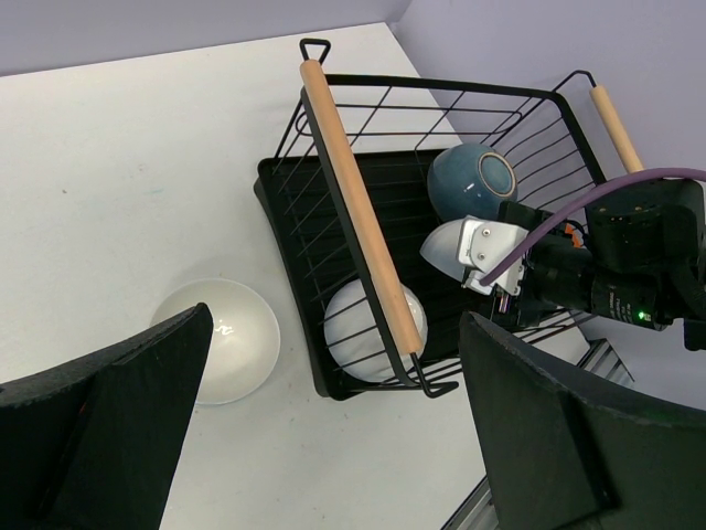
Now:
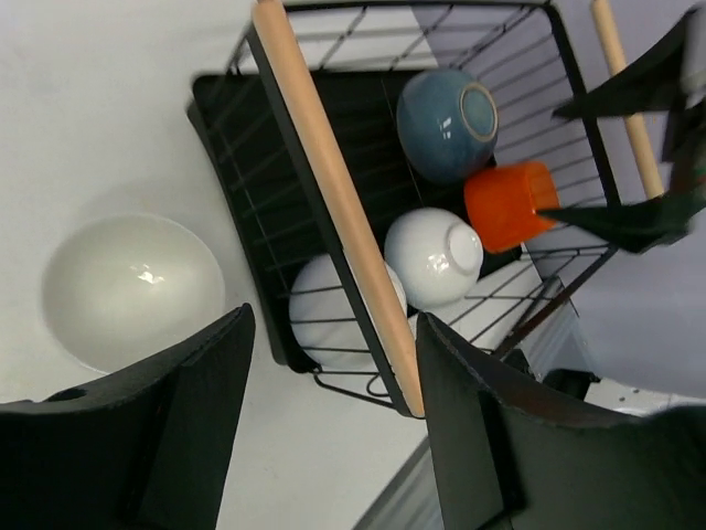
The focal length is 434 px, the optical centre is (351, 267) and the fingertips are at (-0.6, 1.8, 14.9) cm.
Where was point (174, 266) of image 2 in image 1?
[242, 320]
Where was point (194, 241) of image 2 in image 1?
[256, 298]
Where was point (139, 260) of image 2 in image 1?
[216, 316]
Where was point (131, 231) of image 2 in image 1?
[211, 292]
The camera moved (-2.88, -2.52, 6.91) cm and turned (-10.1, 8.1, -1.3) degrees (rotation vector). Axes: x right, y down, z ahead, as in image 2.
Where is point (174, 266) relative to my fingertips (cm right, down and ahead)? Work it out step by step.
Match in image 1: (242, 320)
Lens distortion: small
Corrected for the turn = (242, 320) rotated by (10.1, -8.1, 1.3) degrees = (174, 240)
Parallax in y = 240 - 266 = -26 px
Pixels from centre = 240 - 267 = -27 px
Depth = (focal length * move down - pixels from centre * move ahead) / parallax = (434 * (-2.52) - (-27) * 6.91) / (-26) = (-1093.68 - (-186.57)) / (-26) = -907.11 / (-26) = 34.9 cm
Right of the camera = (x - centre x) * depth / focal length = (174 - 351) * 34.9 / 434 = -14.2 cm
Down from the camera = (y - centre y) * depth / focal length = (266 - 267) * 34.9 / 434 = -0.1 cm
Offset = (right, down, depth) - fingertips = (-14.2, -0.1, 34.9) - (-0.6, 1.8, 14.9) = (-13.6, -1.9, 20.0) cm
Between the fingers? no
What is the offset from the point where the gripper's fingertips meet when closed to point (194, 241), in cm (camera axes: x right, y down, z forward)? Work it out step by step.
Match in image 1: (256, 298)
Lens distortion: small
Corrected for the turn = (256, 298) rotated by (10.1, -8.1, 1.3) degrees = (189, 218)
Parallax in y = 218 - 241 = -23 px
Pixels from centre = 218 - 267 = -49 px
Depth = (focal length * move down - pixels from centre * move ahead) / parallax = (434 * (-2.52) - (-49) * 6.91) / (-23) = (-1093.68 - (-338.59)) / (-23) = -755.09 / (-23) = 32.8 cm
Right of the camera = (x - centre x) * depth / focal length = (194 - 351) * 32.8 / 434 = -11.9 cm
Down from the camera = (y - centre y) * depth / focal length = (241 - 267) * 32.8 / 434 = -2.0 cm
Offset = (right, down, depth) - fingertips = (-11.9, -2.0, 32.8) - (-0.6, 1.8, 14.9) = (-11.3, -3.8, 17.9) cm
Between the fingers? no
